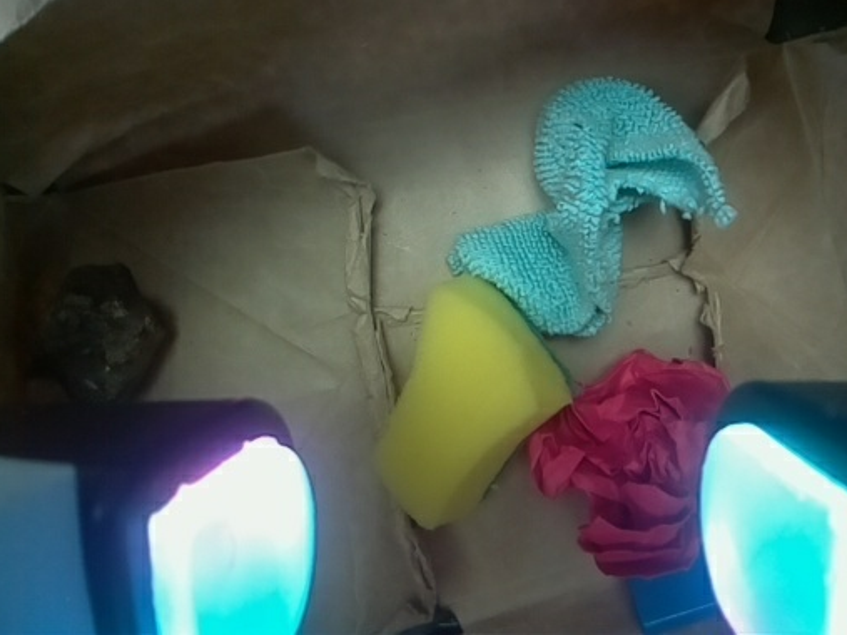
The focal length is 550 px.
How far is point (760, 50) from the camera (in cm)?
17.8
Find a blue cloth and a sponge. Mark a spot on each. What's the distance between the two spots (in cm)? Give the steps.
Blue cloth: at (613, 151), depth ≈ 14.8 cm
Sponge: at (485, 385), depth ≈ 13.8 cm
Difference across the image ≈ 6.9 cm
Depth difference = 14.8 - 13.8 = 1.0 cm
Distance = √(difference across the image² + depth difference²) = √(6.9² + 1.0²) = 7.0 cm
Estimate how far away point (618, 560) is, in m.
0.140
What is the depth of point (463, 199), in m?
0.174
